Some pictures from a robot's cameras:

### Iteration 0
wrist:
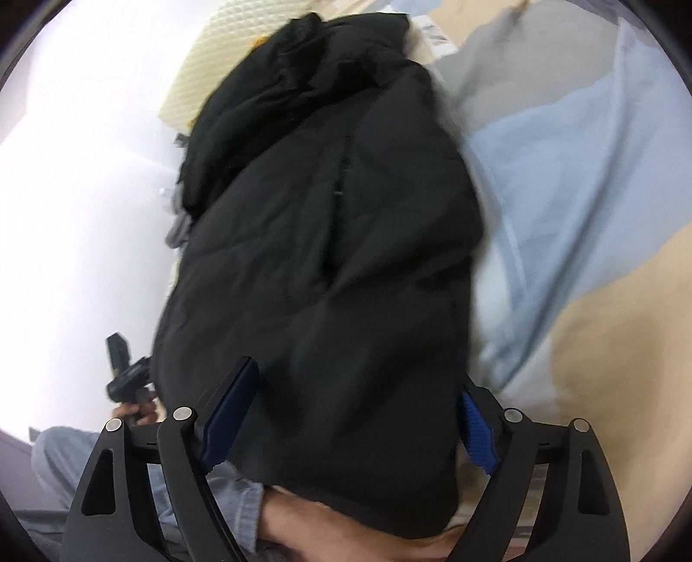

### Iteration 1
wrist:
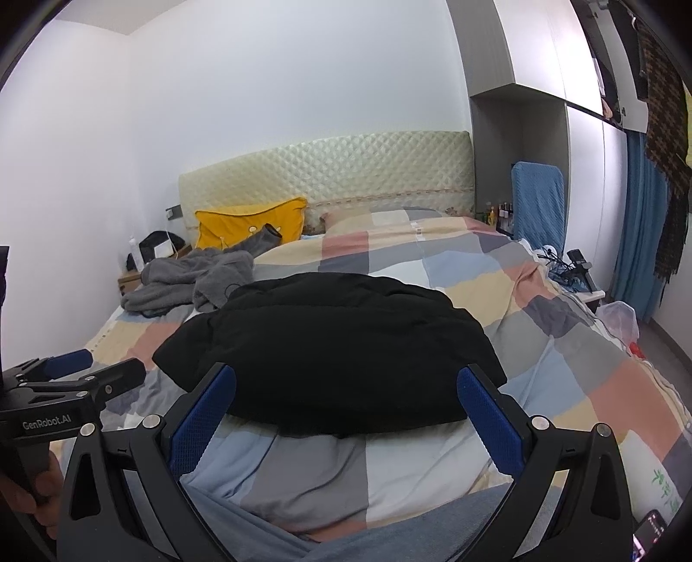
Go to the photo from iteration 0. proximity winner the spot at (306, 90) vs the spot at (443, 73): The spot at (443, 73)
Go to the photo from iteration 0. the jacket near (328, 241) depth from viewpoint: 0.131 m
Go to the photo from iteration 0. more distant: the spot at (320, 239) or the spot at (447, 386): The spot at (320, 239)
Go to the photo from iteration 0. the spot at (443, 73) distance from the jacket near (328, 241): 0.174 m
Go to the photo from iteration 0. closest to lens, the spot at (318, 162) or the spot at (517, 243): The spot at (517, 243)
